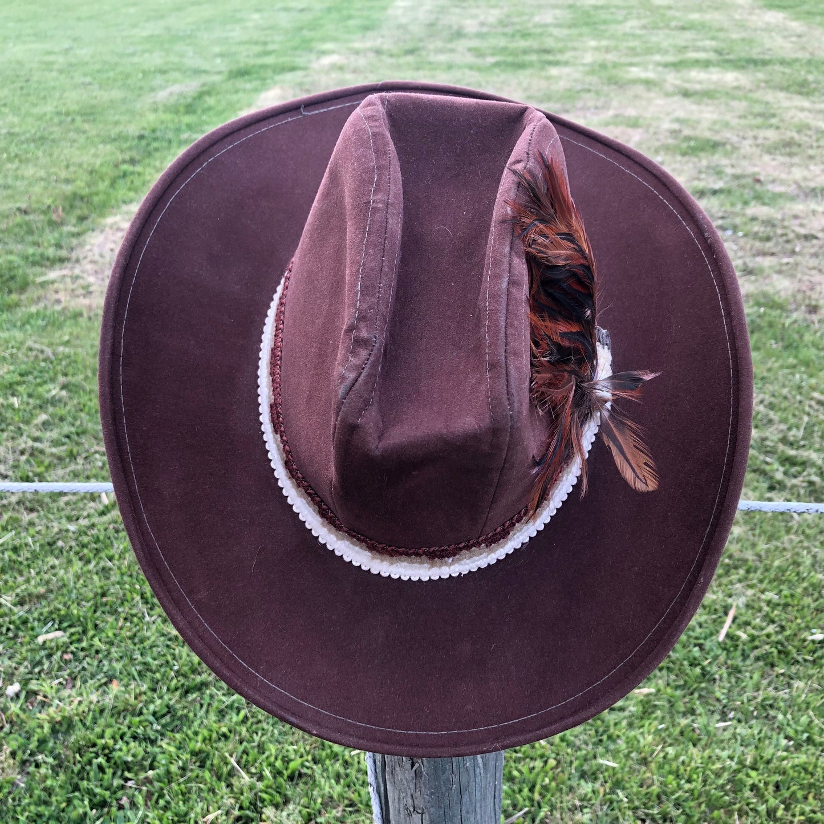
true width of the wide hat brim (meters) = 0.35
the braided brown cord on hatband depth (meters) = 0.55
real length of the hat crown (meters) = 0.21
